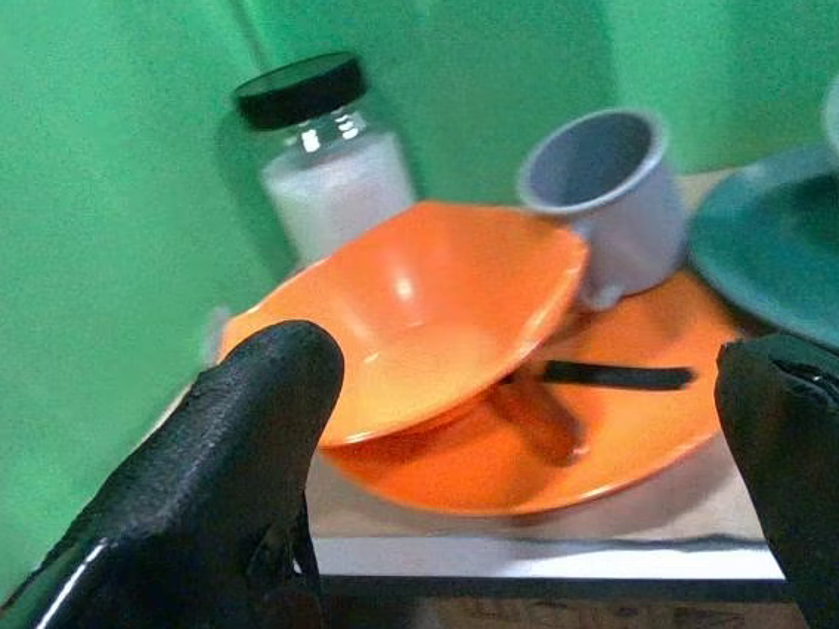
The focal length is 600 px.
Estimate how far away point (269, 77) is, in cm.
43.2
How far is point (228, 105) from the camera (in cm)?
44.8
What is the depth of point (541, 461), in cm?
26.7
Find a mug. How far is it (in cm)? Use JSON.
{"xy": [618, 211], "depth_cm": 29.8}
